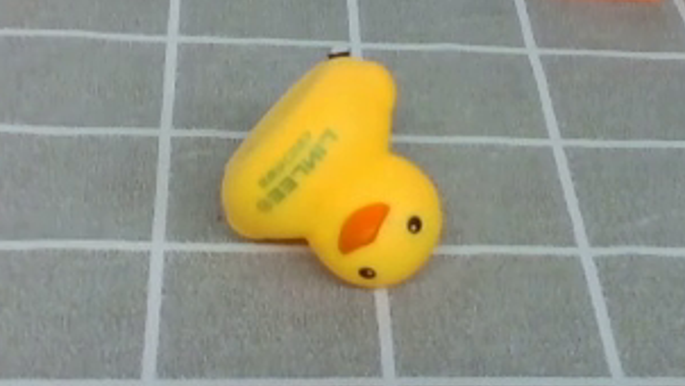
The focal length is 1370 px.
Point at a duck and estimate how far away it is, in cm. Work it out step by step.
Position in the image: (332, 180)
Endpoints: (255, 126), (441, 209)
Size in pixels = √((441 - 255)² + (209 - 126)²) = 204 px
Real size ≈ 4.5 cm
Distance = focal length · real size / size in pixels = 1370 · 4.5 / 204 = 30.2 cm
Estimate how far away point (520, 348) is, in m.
0.301
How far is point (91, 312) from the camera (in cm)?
29.5
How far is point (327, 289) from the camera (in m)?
0.308
